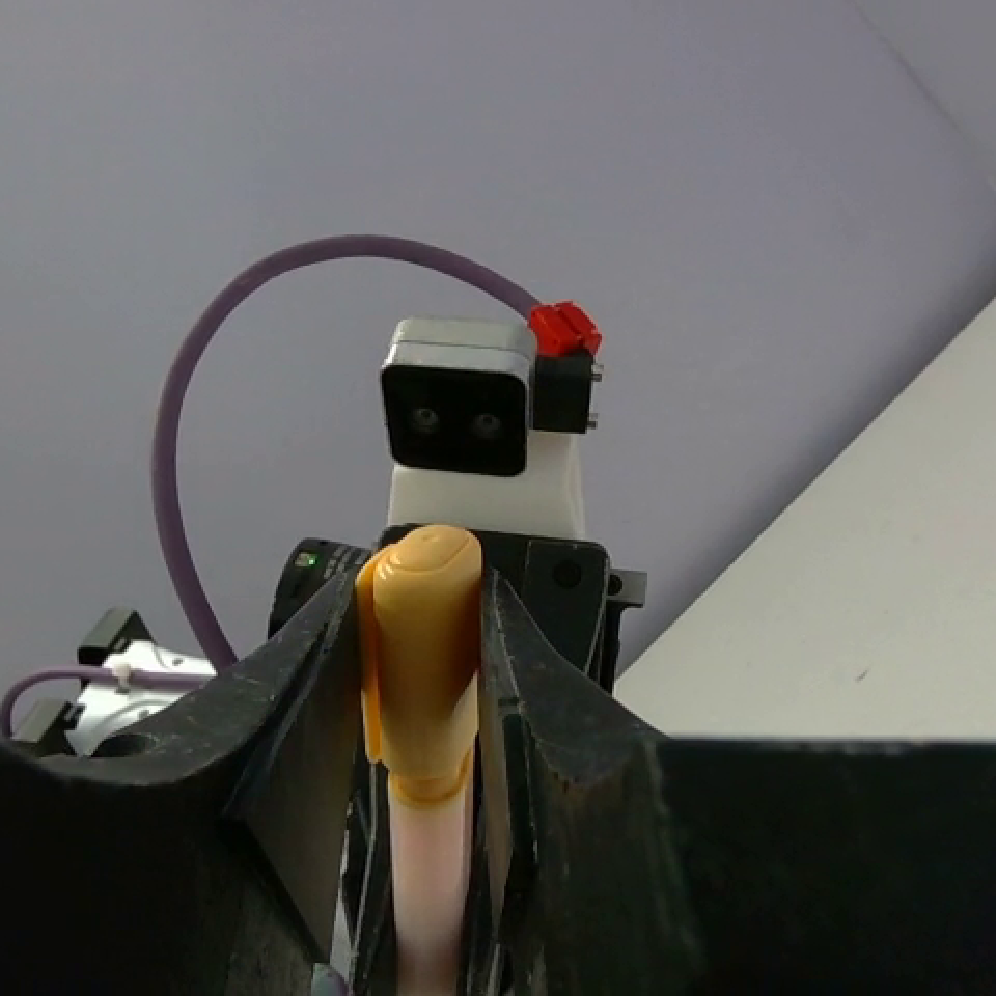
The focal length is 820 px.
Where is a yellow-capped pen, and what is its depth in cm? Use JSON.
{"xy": [420, 586], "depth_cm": 12.9}
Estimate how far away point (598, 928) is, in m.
0.046
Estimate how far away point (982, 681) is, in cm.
50.8
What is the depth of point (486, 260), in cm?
71.6
